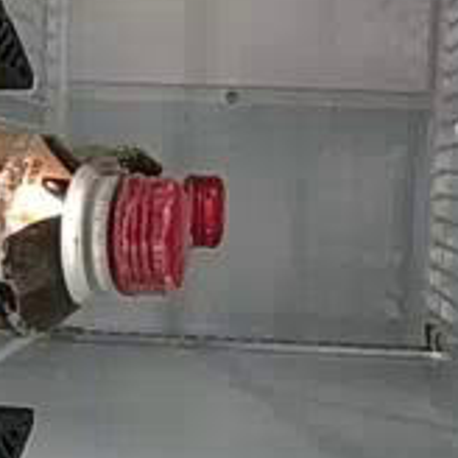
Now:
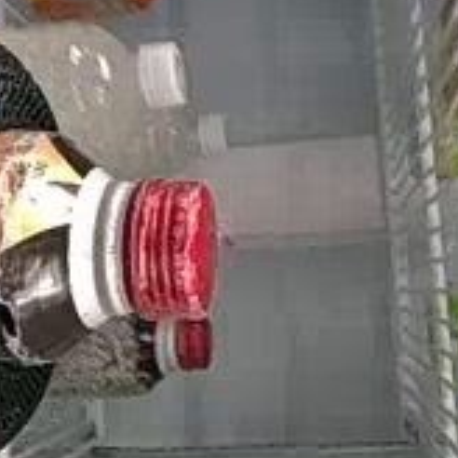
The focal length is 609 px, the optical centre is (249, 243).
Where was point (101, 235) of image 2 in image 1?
moved
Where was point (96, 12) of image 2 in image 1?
out of view
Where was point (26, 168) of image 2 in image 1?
moved
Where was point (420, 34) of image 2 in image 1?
out of view
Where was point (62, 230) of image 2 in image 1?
moved
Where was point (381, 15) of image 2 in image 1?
out of view
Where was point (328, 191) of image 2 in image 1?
[365, 38]
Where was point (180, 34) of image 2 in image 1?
out of view
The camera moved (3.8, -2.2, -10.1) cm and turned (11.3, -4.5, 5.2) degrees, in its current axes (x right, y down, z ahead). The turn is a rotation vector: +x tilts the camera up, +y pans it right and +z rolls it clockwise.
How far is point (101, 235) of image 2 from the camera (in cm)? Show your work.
In image 1: it moved, so can't triangulate
Estimated depth ≈ 15.9 cm
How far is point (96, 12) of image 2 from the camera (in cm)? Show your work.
In image 1: out of view, so can't triangulate
Estimated depth ≈ 46.4 cm
